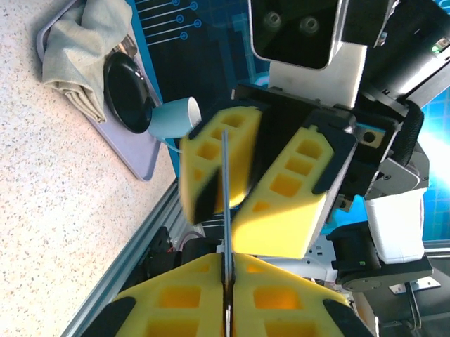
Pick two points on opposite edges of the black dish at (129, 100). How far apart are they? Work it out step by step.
True span: about 14.5 cm
Edges: (109, 56), (143, 131)
Span in pixels = sqrt((143 - 109)^2 + (131 - 56)^2) = 82 px
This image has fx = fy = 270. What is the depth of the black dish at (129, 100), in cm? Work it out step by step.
Depth = focal length * true span / span in pixels = 270 * 14.5 / 82 = 47.7 cm
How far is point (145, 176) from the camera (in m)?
0.55
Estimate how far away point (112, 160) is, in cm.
46.6
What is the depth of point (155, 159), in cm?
59.5
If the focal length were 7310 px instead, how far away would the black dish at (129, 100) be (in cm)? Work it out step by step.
Depth = focal length * true span / span in pixels = 7310 * 14.5 / 82 = 1292.6 cm
